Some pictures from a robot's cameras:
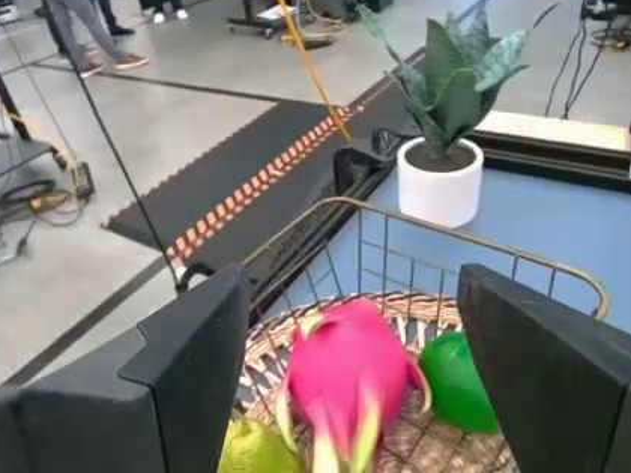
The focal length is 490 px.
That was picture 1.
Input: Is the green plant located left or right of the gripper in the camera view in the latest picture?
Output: right
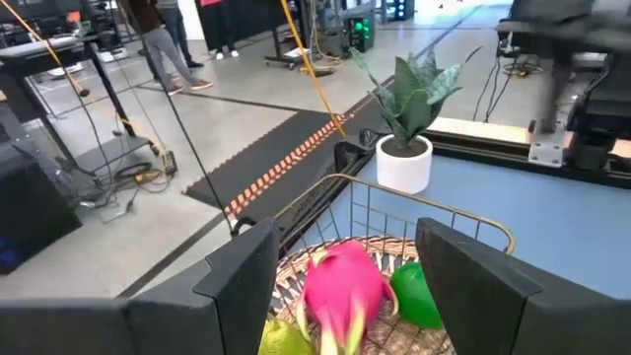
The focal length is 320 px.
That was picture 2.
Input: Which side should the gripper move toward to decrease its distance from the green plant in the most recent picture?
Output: right
